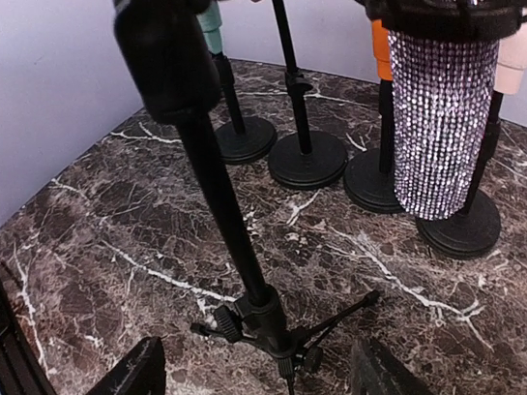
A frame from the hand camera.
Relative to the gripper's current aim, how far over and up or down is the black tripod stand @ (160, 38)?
left 2.1 cm and up 8.8 cm
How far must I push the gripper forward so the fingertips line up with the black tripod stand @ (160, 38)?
1.0 cm
